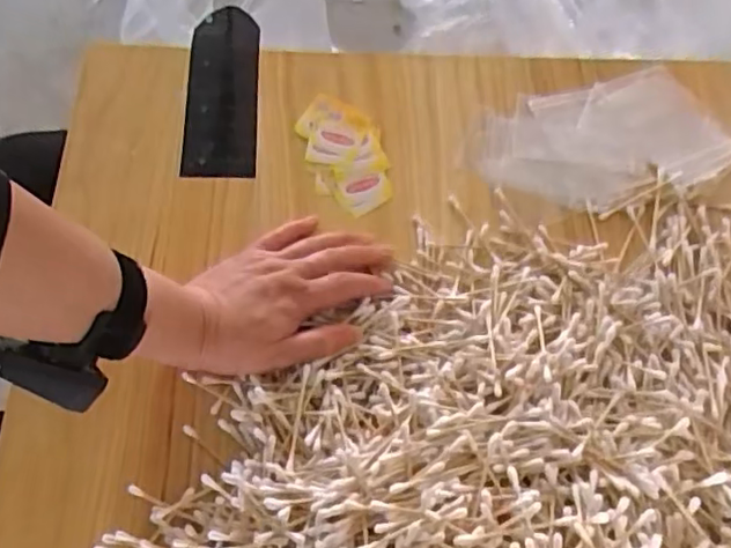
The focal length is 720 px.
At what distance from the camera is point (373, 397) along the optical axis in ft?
1.61

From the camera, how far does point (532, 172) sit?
58.8 cm

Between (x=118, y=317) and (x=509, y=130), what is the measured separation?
1.191 ft

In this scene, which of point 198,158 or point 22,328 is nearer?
point 22,328

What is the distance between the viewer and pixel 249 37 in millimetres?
627

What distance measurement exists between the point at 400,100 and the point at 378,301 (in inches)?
7.53

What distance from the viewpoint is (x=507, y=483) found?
1.431 feet

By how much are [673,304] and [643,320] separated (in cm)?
3.8

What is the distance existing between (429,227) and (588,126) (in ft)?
0.55

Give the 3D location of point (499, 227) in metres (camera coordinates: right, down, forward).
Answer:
(0.102, -0.036, 0.564)

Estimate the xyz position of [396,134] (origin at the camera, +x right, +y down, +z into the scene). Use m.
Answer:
(0.025, -0.116, 0.605)

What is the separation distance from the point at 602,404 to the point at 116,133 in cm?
42.5

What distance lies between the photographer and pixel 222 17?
24.95 inches

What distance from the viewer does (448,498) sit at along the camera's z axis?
1.378 feet

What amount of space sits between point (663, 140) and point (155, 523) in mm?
484

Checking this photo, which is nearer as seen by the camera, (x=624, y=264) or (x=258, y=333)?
(x=258, y=333)

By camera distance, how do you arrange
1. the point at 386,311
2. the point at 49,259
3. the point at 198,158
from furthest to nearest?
the point at 198,158 → the point at 386,311 → the point at 49,259

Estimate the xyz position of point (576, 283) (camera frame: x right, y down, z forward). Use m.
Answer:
(0.148, 0.007, 0.524)

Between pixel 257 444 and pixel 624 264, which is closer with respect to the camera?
pixel 257 444

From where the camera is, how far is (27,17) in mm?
1226

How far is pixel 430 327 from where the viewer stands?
0.51 m

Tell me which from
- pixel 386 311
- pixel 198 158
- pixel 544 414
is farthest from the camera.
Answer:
pixel 198 158

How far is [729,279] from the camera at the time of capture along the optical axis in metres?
0.55
